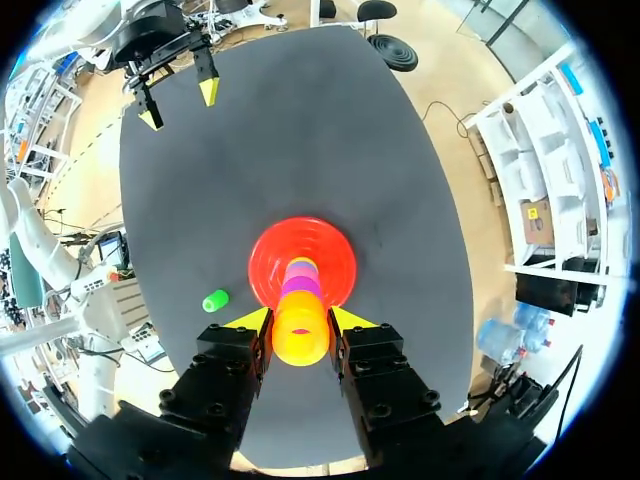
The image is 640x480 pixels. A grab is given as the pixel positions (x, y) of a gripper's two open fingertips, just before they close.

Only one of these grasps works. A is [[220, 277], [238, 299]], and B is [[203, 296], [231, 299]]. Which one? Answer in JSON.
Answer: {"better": "B", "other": "misses"}

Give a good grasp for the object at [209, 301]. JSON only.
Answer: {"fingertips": [[209, 288], [225, 311]]}

